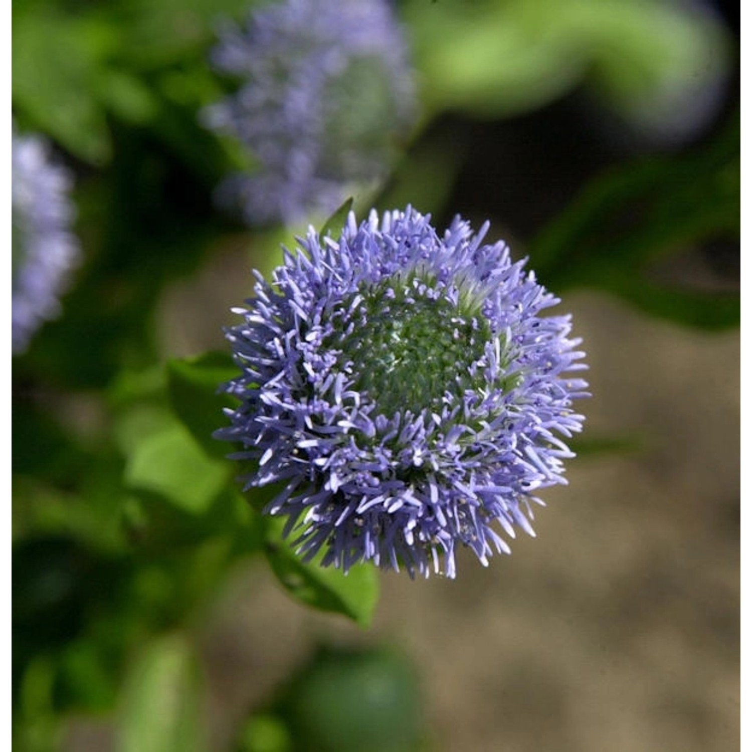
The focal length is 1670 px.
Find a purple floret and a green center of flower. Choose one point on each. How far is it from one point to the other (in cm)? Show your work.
Purple floret: pixel (403, 393), depth ≈ 9.8 cm
Green center of flower: pixel (415, 347), depth ≈ 10.0 cm
Offset in the image plane ≈ 0.3 cm
Depth offset = 10.0 − 9.8 = 0.2 cm
Distance = √(offset in the image plane² + depth offset²) = √(0.3² + 0.2²) = 0.4 cm
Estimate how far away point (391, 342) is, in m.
0.10
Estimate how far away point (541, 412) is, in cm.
9.8
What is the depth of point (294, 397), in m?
0.10
